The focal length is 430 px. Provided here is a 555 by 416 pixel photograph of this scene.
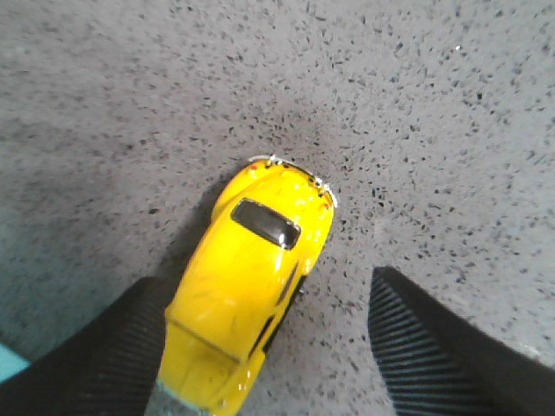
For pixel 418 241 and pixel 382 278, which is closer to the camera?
pixel 382 278

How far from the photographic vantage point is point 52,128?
21.0 centimetres

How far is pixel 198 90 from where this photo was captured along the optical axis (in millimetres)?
195

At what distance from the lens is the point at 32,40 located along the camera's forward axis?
0.683 ft

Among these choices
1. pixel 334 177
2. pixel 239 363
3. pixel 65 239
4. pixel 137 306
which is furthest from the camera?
pixel 65 239

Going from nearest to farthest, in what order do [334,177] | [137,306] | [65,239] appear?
1. [137,306]
2. [334,177]
3. [65,239]

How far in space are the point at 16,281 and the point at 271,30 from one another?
175 mm

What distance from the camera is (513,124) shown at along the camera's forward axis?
0.17 m

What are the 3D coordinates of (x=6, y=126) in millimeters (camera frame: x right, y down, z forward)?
(-134, -40, 214)

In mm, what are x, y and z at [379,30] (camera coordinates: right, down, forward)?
(43, -75, 179)

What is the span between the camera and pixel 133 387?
9.3cm

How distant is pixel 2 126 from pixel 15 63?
32 mm

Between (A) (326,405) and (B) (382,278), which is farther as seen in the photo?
(A) (326,405)

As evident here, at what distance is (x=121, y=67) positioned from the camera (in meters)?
0.20

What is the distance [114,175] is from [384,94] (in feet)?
0.42

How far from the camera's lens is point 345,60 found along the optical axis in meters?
0.18

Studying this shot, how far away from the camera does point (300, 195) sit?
164 millimetres

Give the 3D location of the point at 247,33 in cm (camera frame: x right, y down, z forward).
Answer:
(-1.3, -7.8, 18.9)

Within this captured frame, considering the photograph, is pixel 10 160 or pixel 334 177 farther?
pixel 10 160

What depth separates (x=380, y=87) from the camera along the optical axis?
18.1cm

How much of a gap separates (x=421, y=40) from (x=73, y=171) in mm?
170

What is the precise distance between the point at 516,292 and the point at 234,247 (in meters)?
0.12

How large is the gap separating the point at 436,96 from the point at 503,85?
0.03 meters
